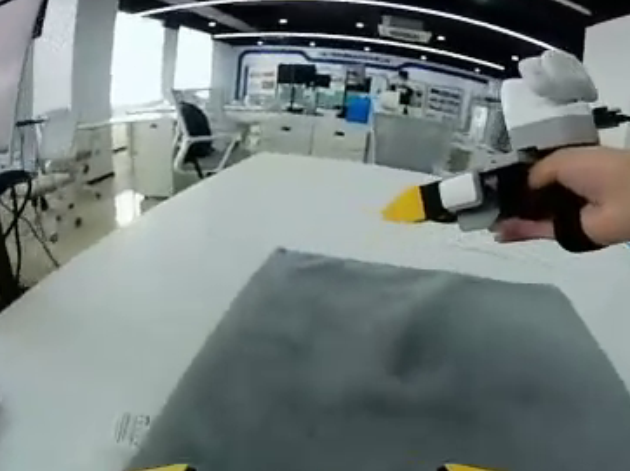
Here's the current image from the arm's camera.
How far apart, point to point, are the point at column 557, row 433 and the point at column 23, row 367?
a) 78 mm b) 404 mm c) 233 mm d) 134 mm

b)

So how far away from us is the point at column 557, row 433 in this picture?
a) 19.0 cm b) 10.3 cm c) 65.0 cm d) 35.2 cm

a)

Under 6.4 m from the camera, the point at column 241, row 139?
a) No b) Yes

b)

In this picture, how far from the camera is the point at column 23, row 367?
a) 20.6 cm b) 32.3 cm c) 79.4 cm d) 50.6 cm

a)

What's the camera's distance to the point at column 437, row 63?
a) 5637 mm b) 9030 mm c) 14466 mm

a)

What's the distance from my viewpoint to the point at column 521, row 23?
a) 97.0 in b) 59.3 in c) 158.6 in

c)

